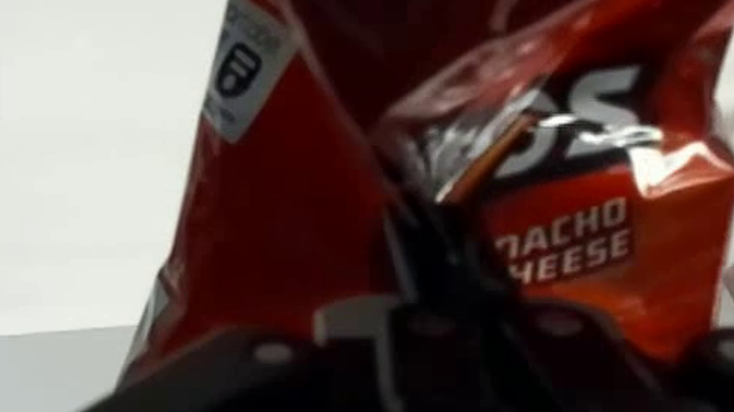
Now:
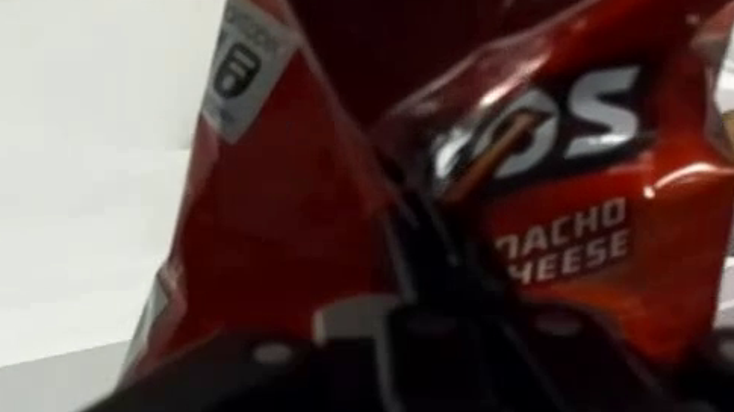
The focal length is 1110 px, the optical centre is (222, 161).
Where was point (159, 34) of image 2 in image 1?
out of view
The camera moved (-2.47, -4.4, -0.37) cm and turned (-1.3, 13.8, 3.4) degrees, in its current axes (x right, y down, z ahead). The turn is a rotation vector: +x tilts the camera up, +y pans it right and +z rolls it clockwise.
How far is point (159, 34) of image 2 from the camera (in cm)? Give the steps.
Same point in image 1: out of view, so can't triangulate
Depth ≈ 48.1 cm
